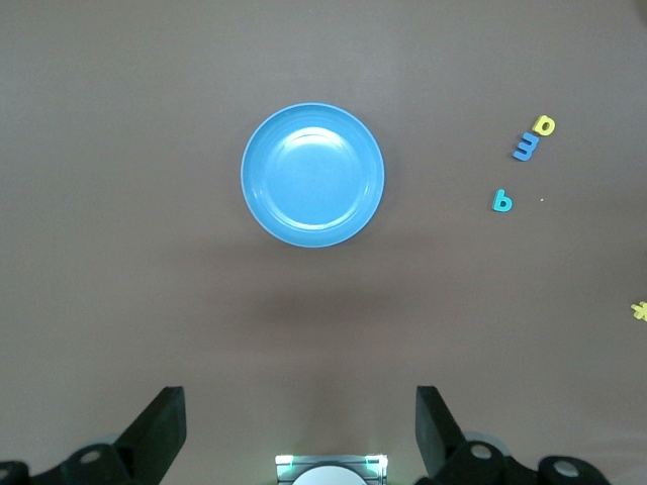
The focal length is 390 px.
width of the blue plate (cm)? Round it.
Approximately 20 centimetres.
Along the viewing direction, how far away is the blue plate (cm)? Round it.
Roughly 56 centimetres from the viewpoint.
